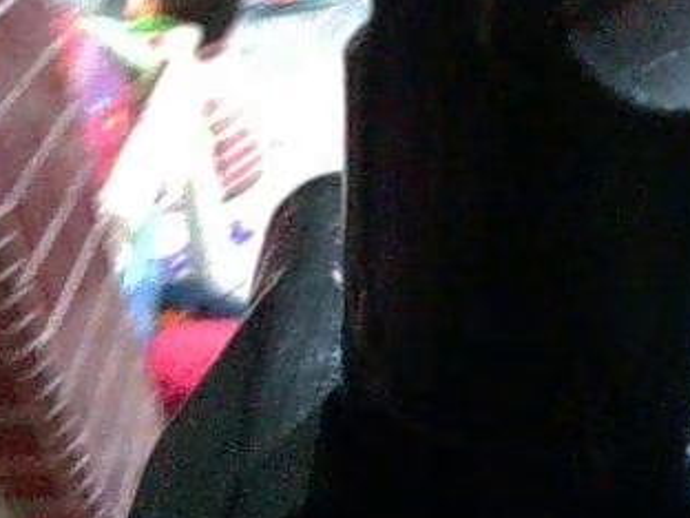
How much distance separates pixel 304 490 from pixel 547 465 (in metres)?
0.01

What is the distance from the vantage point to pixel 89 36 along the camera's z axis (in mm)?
938

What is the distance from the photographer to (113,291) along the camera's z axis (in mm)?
741

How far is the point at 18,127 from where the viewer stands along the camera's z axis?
55.9 centimetres

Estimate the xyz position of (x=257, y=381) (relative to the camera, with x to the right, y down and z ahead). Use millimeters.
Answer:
(-6, 9, 65)

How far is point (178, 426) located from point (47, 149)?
57.6 cm

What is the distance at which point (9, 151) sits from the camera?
548 millimetres

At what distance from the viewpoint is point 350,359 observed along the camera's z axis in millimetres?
62

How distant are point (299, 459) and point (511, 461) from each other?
0.01 metres

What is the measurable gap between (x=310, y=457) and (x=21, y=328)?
0.55m

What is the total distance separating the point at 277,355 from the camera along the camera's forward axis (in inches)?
2.62

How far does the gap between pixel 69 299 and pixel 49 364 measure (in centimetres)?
5.1

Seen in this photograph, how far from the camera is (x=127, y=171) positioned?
3.008 ft

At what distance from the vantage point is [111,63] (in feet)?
3.16

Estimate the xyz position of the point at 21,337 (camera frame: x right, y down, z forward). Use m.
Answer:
(-0.197, 0.047, 0.575)

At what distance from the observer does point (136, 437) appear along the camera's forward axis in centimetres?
78.4

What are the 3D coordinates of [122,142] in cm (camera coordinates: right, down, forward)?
(-22.1, -11.7, 92.4)
